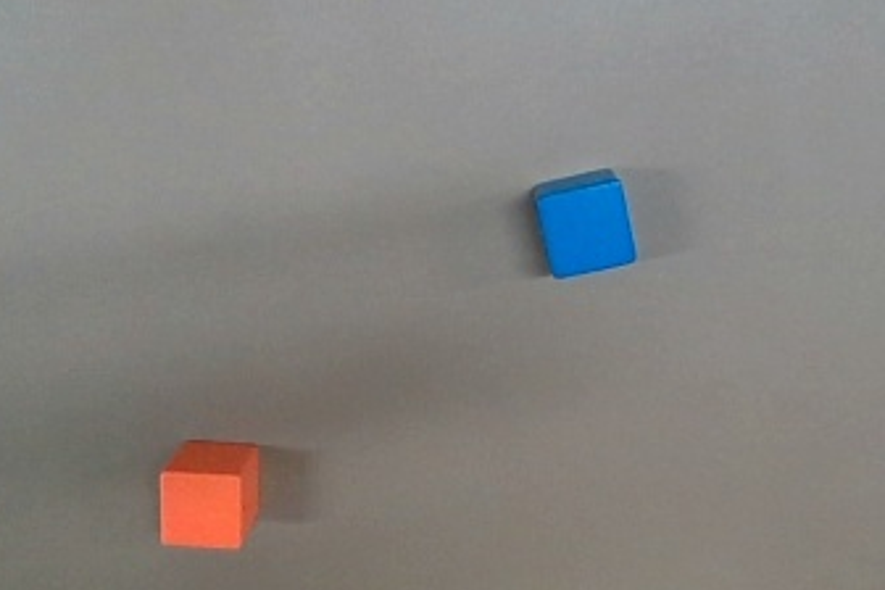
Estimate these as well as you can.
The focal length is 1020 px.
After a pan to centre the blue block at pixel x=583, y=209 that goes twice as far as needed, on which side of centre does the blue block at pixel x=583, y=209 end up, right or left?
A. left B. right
A
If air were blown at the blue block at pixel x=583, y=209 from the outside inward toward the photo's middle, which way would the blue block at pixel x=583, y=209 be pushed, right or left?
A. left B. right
A
